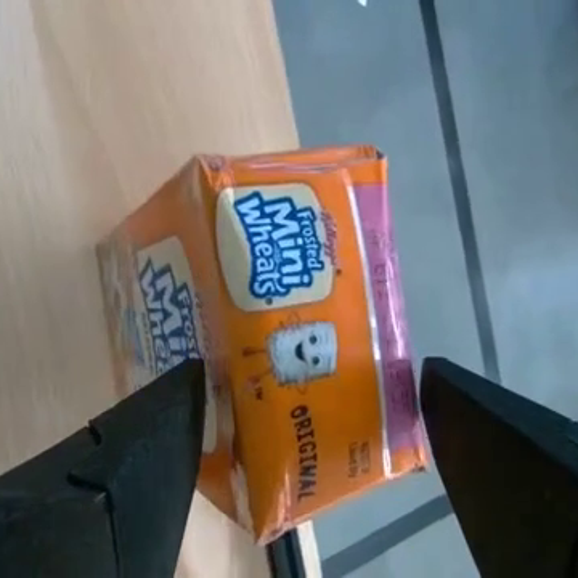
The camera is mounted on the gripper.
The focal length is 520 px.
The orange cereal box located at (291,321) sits 0.9 inches from the gripper's fingertips.
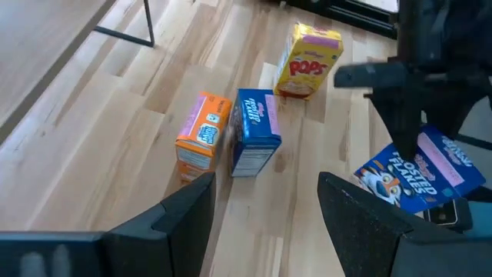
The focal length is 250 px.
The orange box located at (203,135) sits 6.2 inches from the gripper's fingertips.
